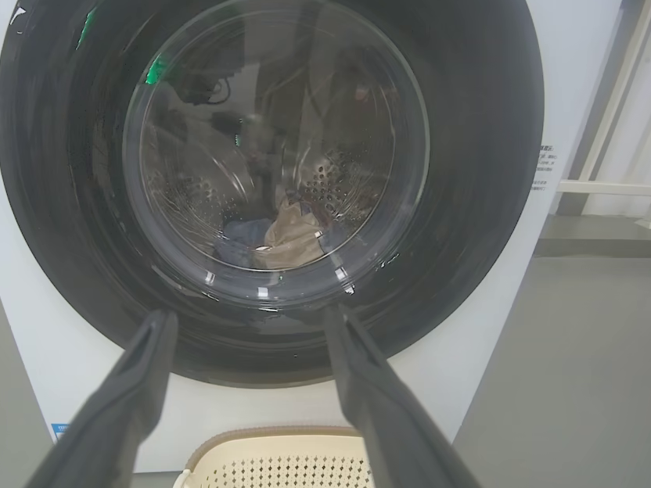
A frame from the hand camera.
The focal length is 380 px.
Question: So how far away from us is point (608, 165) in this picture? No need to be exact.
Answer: Roughly 1.64 meters.

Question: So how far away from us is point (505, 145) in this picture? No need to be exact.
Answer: Roughly 0.39 meters.

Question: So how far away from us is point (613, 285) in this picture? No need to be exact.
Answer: Roughly 1.37 meters.

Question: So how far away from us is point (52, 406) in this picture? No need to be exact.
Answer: Roughly 0.43 meters.

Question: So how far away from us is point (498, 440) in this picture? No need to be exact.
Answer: Roughly 0.70 meters.

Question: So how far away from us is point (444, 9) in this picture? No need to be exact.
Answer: Roughly 0.34 meters.

